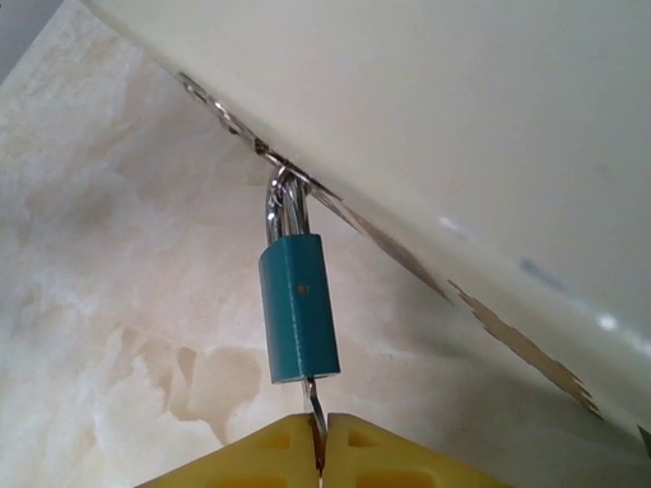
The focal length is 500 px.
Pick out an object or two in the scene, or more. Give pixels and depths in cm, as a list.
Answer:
- padlock (297, 311): 8.8 cm
- thin dark key (315, 409): 9.0 cm

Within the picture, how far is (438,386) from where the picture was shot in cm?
11.3

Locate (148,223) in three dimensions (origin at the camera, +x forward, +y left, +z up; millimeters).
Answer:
(217, 77, 9)

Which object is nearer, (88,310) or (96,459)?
(96,459)

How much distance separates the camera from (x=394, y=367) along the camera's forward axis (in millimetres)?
122

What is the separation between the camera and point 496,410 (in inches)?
4.11

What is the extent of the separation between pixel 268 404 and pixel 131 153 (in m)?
0.18

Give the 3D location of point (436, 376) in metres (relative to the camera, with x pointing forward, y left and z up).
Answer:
(0.115, -0.025, -0.030)

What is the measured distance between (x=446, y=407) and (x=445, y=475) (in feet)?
0.14

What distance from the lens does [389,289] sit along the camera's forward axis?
133mm

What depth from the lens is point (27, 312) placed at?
240mm

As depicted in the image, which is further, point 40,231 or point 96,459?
point 40,231

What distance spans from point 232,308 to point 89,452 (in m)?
0.07

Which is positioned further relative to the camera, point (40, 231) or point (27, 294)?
point (40, 231)

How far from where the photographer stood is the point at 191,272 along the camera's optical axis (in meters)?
0.18

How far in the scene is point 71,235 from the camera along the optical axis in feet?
0.84

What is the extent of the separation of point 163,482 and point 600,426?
78 millimetres

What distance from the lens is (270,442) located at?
79 mm
